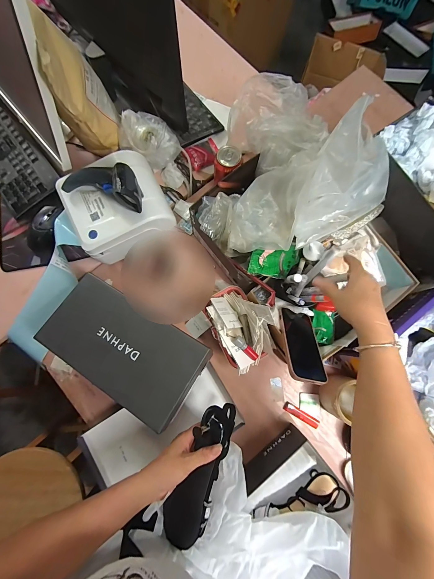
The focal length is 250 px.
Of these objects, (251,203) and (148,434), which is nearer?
(251,203)

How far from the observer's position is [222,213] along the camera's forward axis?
0.474 metres

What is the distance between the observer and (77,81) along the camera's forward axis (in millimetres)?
466

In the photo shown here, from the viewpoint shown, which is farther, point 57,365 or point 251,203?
point 57,365

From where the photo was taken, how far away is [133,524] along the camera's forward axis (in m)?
0.412

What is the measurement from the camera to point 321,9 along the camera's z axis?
1.682 meters

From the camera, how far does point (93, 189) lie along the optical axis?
0.490 metres

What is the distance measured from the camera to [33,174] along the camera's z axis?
59.6cm

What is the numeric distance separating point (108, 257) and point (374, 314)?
1.674ft

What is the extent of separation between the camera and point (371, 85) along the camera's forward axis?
27.16 inches

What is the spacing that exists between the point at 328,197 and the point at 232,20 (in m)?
1.273

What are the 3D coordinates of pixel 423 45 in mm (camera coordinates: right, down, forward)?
(1198, -1416, 1425)

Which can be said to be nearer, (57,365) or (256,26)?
(57,365)

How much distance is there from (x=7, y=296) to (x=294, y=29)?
8.206ft

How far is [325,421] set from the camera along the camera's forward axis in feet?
1.772

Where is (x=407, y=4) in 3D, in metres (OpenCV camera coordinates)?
(1.111, -1.659, 1.431)

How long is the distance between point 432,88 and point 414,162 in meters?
1.549

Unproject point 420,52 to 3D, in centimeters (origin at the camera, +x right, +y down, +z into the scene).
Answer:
(119.4, -139.0, 144.2)

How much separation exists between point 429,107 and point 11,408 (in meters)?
1.668

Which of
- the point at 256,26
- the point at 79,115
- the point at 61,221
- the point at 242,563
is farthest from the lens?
the point at 256,26

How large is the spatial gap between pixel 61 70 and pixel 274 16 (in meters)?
1.322

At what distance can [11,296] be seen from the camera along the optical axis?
57.3 centimetres

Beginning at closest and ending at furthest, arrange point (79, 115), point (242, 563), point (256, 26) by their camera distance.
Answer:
point (242, 563) < point (79, 115) < point (256, 26)
